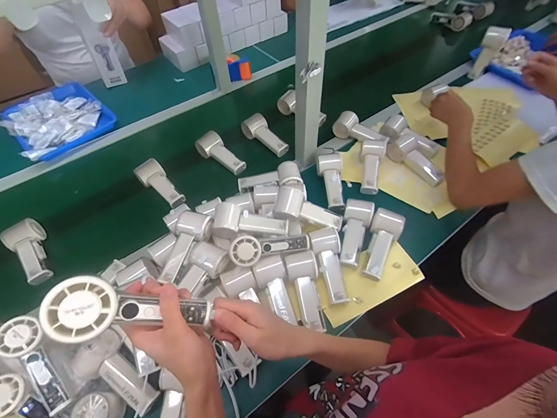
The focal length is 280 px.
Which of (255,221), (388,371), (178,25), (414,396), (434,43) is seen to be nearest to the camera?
(414,396)

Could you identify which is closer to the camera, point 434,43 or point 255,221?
point 255,221

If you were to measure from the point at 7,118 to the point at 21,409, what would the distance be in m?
0.87

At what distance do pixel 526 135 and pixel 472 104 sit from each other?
17.0cm

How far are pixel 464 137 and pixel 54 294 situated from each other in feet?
2.46

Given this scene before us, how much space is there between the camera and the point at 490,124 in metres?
0.82

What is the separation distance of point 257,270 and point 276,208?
132 mm

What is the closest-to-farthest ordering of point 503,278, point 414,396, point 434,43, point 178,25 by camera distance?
point 414,396
point 503,278
point 178,25
point 434,43

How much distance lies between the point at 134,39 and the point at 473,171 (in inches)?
99.64

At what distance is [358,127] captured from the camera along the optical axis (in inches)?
31.01

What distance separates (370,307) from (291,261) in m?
0.17

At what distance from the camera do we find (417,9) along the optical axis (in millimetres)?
1366

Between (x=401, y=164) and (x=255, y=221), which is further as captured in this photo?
(x=401, y=164)

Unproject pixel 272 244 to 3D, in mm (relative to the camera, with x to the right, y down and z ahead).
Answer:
(-11, 69, 535)

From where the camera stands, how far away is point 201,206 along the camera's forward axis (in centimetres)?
61.3

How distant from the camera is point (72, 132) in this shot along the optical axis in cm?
84.4

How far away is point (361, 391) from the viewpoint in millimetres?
322

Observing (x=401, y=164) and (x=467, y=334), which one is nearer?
(x=401, y=164)

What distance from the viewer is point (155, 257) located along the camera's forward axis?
0.56 m

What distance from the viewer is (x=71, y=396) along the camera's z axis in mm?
441

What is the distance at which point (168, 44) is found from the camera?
1048 mm

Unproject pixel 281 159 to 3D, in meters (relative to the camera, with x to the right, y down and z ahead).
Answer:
(0.009, -0.137, 0.782)

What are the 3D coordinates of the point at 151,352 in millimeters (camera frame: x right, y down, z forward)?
(-135, 152, 298)
